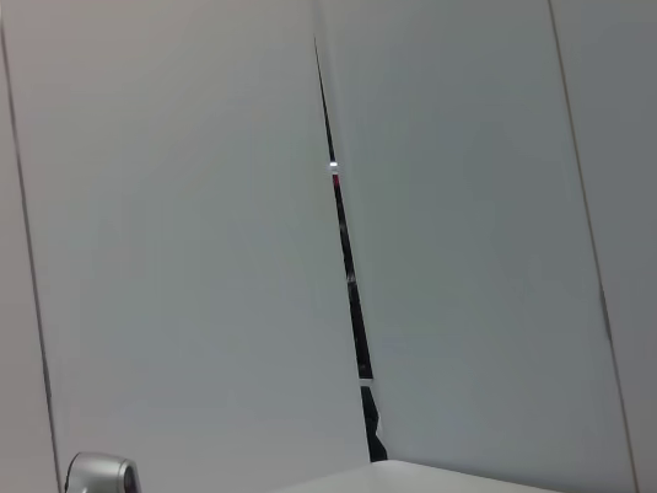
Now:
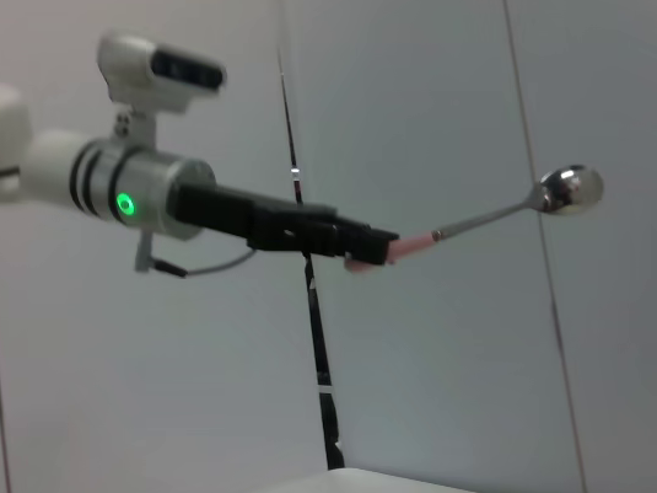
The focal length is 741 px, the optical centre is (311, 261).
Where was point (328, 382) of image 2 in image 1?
[369, 375]
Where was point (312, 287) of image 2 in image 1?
[352, 280]
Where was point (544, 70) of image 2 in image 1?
[589, 55]
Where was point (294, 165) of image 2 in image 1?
[332, 158]
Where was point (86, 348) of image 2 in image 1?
[131, 342]
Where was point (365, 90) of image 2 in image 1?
[403, 80]
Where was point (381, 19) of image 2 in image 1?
[419, 8]
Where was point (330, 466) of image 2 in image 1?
[373, 458]
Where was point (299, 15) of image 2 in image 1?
[335, 7]
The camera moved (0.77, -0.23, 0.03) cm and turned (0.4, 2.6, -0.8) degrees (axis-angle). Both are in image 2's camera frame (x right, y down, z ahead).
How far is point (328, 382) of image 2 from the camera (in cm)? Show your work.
In image 1: (369, 375)
Lens distortion: small
Corrected for the turn = (369, 375) rotated by (-0.4, -2.6, 0.8) degrees = (334, 381)
Parallax in x = 334 − 328 = 6 px, too small to triangulate
Depth by eye ≈ 104.8 cm
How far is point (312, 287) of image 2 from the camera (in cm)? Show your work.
In image 1: (352, 280)
Lens distortion: small
Corrected for the turn = (352, 280) rotated by (-0.4, -2.6, 0.8) degrees = (318, 285)
Parallax in x = 318 − 312 = 6 px, too small to triangulate
Depth by eye ≈ 105.3 cm
